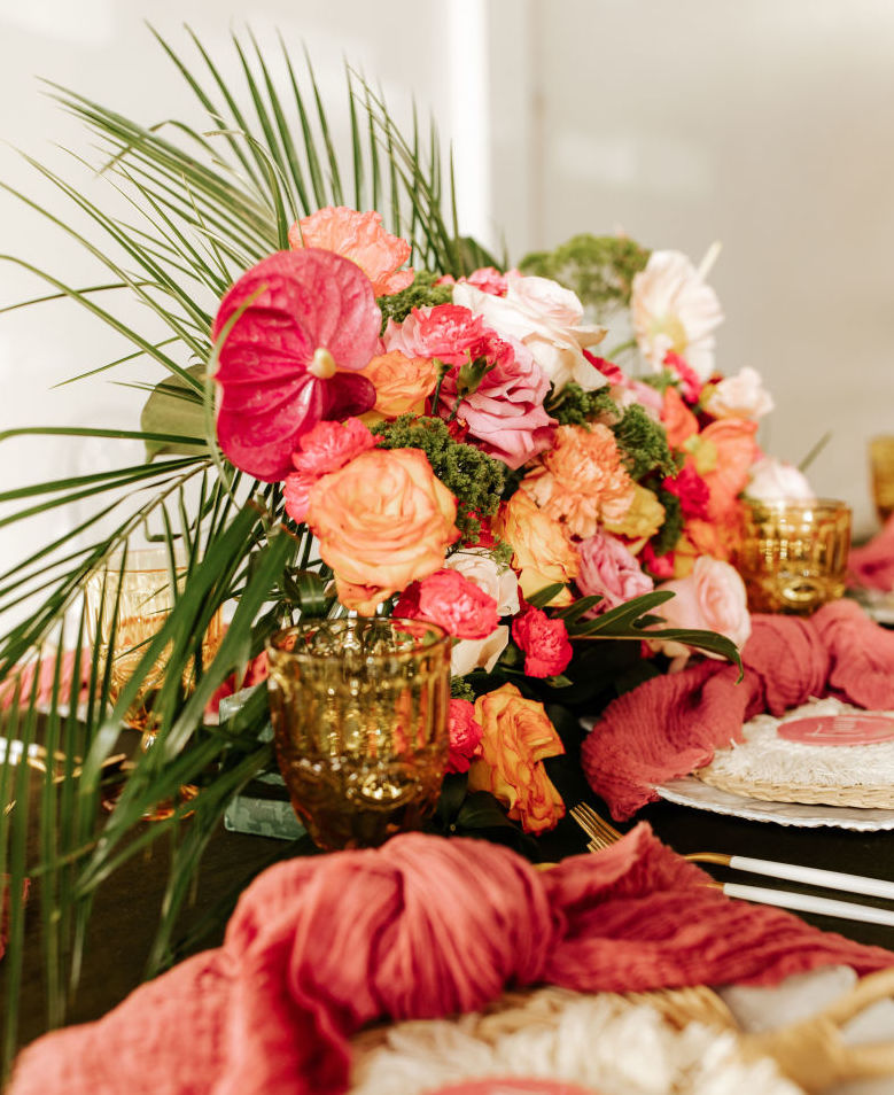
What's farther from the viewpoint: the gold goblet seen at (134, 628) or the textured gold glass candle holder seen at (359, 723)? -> The gold goblet is deeper.
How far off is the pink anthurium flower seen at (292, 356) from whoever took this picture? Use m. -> Close to 0.694 m.
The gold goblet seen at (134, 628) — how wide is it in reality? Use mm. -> The gold goblet seen at (134, 628): about 71 mm.
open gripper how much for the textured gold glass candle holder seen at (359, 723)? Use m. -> Something like 0.076 m.
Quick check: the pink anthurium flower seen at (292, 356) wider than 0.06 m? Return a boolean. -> true
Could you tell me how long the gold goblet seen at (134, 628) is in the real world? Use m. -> Probably 0.148 m.
